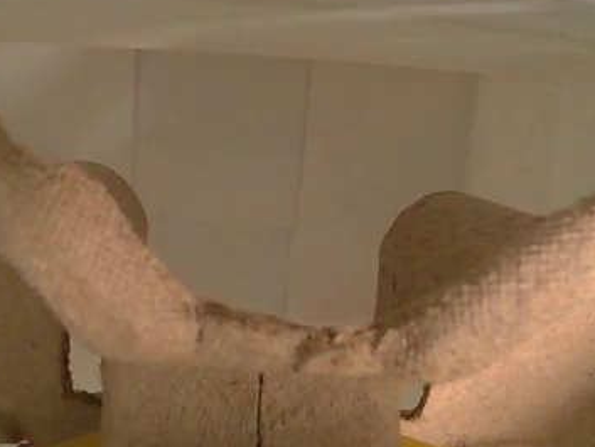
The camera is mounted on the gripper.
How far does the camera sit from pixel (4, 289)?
around 3.2 in
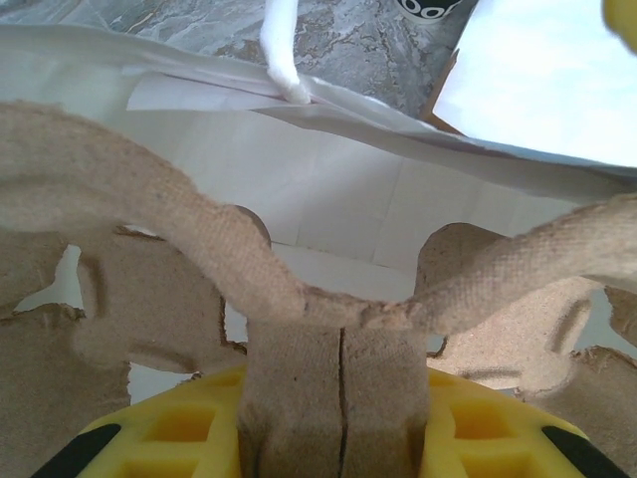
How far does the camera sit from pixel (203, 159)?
around 14.2 in
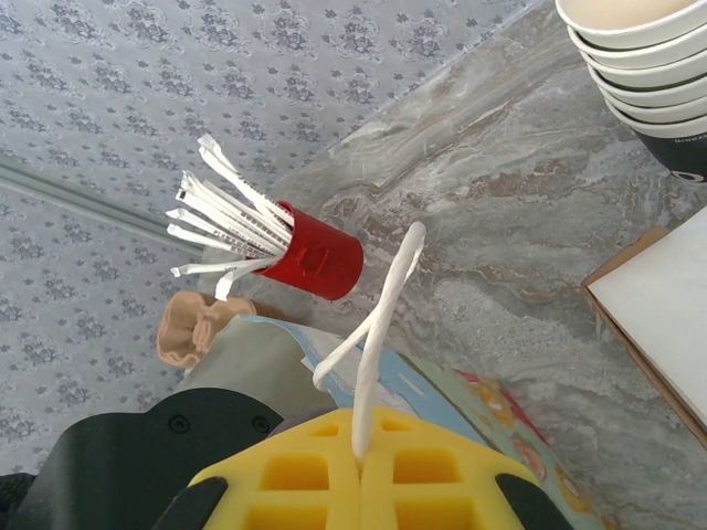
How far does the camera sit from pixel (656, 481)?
around 11.2 in
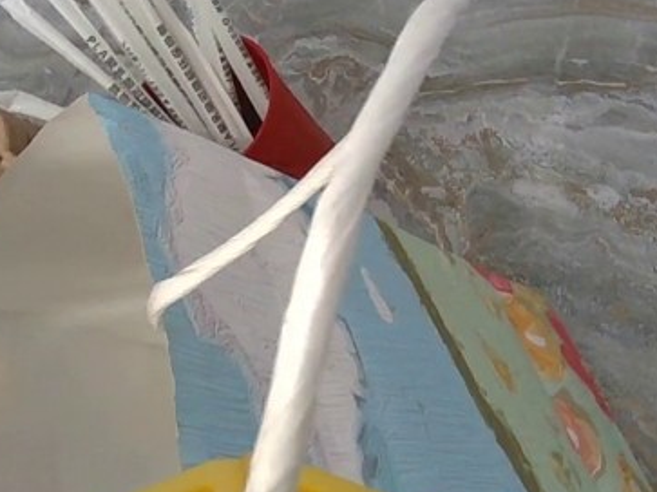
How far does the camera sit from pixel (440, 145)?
around 17.9 in
